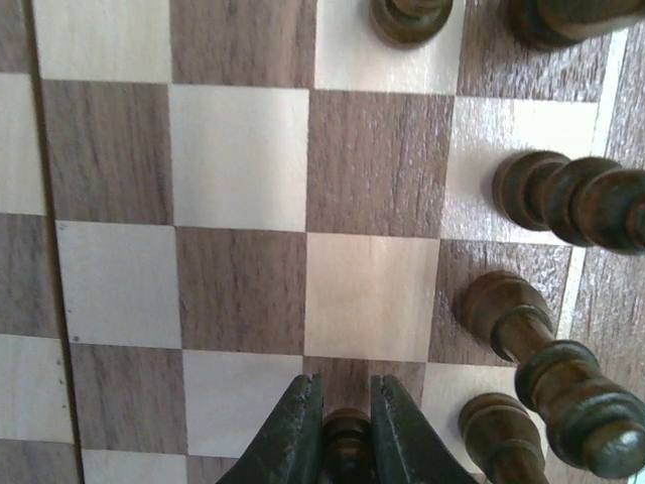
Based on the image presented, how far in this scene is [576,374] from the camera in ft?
0.204

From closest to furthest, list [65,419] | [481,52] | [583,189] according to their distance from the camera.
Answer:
[583,189], [481,52], [65,419]

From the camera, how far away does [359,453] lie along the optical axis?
0.272 feet

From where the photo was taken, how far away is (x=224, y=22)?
8.9cm

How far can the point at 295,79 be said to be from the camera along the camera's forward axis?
9.1 centimetres

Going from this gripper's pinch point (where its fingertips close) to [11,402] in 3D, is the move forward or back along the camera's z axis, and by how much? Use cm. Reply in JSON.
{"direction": "forward", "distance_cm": 2.0}

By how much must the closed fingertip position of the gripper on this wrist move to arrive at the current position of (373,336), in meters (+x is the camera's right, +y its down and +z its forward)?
(0.007, -0.012, 0.009)

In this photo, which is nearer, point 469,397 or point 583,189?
point 583,189

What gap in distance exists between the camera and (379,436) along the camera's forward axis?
70 millimetres

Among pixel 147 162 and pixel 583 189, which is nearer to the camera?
pixel 583 189

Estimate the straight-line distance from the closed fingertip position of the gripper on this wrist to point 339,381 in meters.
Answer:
0.012

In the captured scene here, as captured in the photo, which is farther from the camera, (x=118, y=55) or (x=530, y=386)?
(x=118, y=55)

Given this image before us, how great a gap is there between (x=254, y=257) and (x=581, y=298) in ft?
0.249

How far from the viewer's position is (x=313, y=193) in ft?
0.317

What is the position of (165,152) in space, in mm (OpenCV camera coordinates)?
(-34, -20, 97)

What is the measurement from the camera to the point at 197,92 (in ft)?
0.305

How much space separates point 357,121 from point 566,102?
0.143 feet

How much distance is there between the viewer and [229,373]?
0.357 ft

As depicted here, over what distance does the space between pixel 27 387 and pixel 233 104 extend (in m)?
0.090

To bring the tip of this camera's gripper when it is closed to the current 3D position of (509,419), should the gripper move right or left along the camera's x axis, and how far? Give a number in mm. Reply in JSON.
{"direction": "right", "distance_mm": 37}

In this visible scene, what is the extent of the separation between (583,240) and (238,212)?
68mm

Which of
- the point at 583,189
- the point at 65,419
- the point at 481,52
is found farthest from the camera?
the point at 65,419

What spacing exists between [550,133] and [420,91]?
29 mm

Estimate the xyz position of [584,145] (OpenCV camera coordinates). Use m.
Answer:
(0.056, -0.020, 0.090)

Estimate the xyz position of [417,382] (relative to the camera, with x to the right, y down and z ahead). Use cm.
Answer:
(2.3, 3.4, 10.6)

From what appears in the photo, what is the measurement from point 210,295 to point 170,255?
0.043ft

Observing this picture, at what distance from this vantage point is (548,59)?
8.7 centimetres
